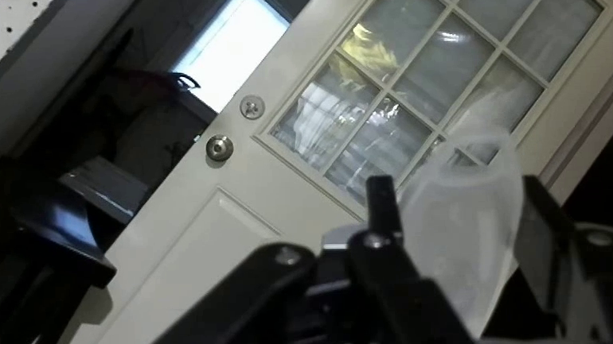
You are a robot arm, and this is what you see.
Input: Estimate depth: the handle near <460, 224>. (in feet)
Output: about 0.6 feet
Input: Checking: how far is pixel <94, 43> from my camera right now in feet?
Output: about 9.8 feet
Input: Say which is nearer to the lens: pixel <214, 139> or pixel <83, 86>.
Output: pixel <214, 139>
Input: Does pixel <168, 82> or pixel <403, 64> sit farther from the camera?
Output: pixel <168, 82>
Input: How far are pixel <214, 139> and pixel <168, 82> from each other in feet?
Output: about 5.8 feet
